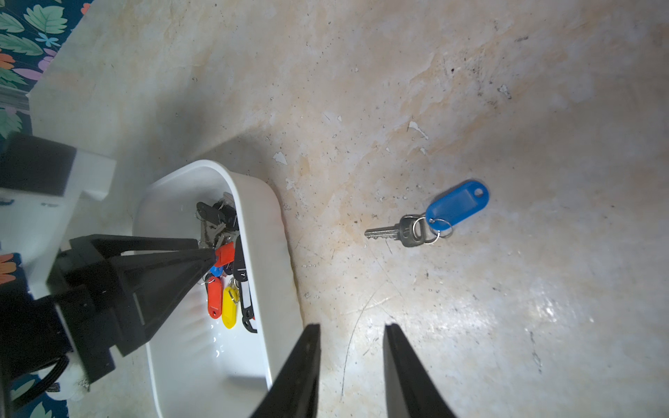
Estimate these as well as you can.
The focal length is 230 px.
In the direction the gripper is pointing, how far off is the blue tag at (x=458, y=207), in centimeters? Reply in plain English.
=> Ignoring sideways offset, the blue tag at (x=458, y=207) is ahead of the fingertips along the gripper's axis by 9.6 cm.
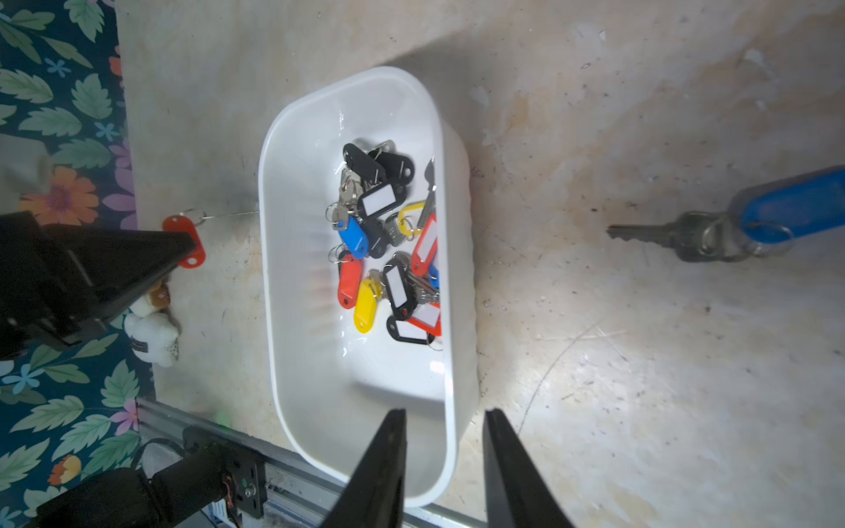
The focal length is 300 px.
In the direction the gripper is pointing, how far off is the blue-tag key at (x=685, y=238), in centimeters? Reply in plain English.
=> Ignoring sideways offset, the blue-tag key at (x=685, y=238) is ahead of the fingertips along the gripper's axis by 8.2 cm.
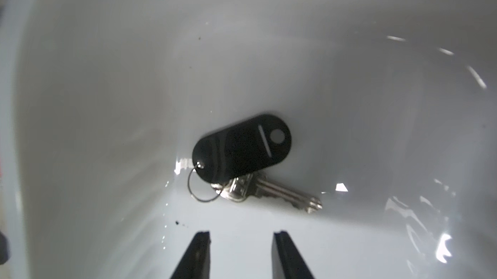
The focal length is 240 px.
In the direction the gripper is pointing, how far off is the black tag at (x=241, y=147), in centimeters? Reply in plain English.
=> Ignoring sideways offset, the black tag at (x=241, y=147) is ahead of the fingertips along the gripper's axis by 3.0 cm.
